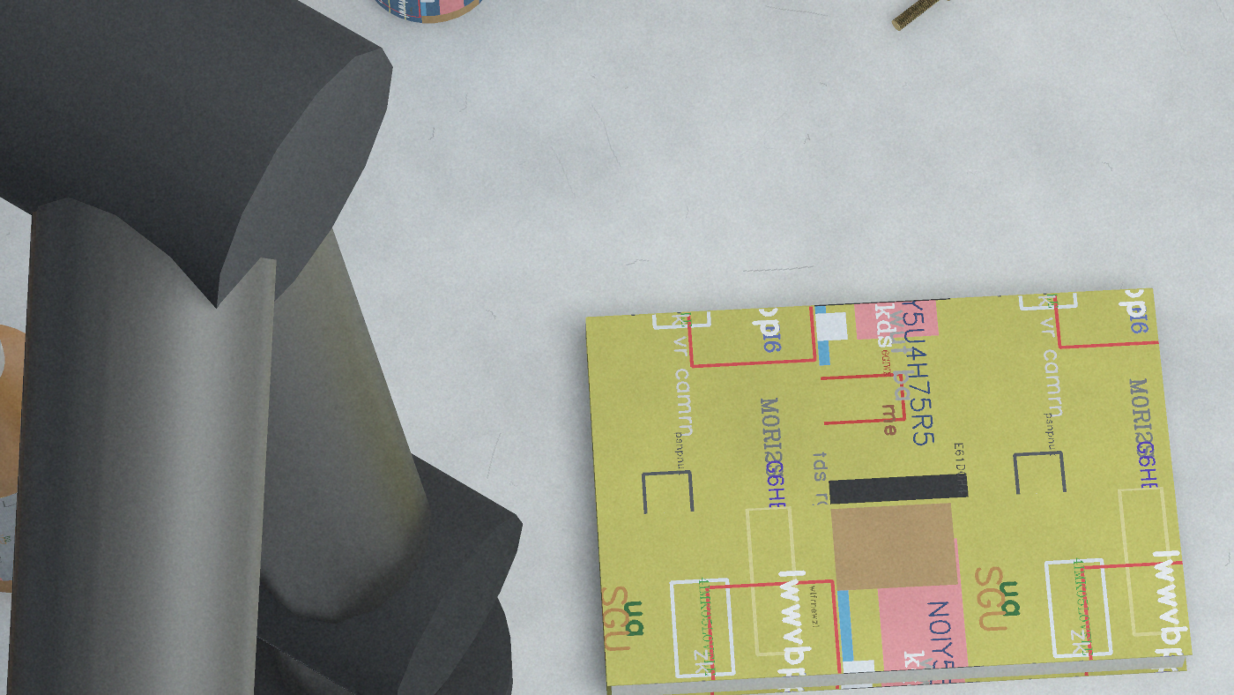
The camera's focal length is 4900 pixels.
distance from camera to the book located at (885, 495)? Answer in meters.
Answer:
2.07
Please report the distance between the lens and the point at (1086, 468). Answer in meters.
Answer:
2.07
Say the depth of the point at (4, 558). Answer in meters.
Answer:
2.03
